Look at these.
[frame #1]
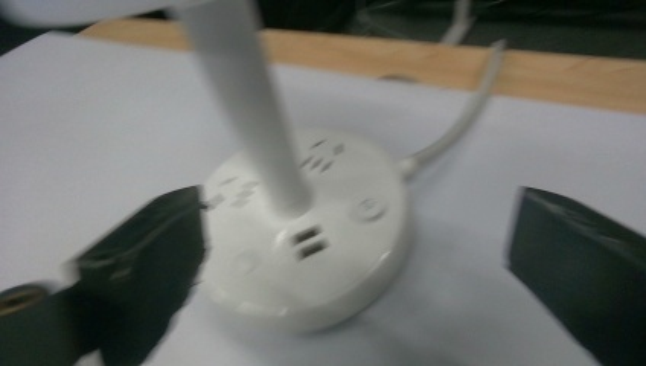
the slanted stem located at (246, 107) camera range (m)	0.12
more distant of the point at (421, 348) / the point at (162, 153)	point at (162, 153)
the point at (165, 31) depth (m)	0.48
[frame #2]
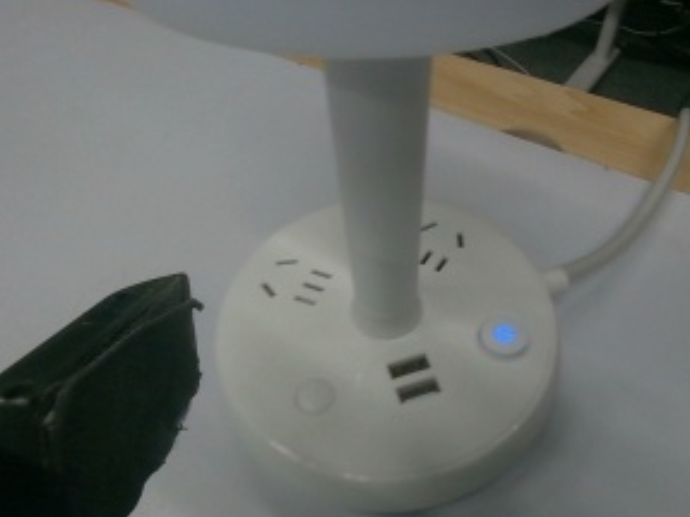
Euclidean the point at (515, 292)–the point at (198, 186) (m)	0.17
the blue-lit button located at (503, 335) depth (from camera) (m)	0.17
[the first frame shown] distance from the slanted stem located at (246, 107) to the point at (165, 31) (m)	0.46
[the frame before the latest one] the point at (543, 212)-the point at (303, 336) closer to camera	point at (543, 212)
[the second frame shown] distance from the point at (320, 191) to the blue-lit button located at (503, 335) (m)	0.13
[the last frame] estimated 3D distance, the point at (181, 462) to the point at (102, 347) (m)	0.13
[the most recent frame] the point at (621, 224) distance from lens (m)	0.24
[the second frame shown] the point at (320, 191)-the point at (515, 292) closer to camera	point at (515, 292)
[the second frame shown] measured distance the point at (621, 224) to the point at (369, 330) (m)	0.15
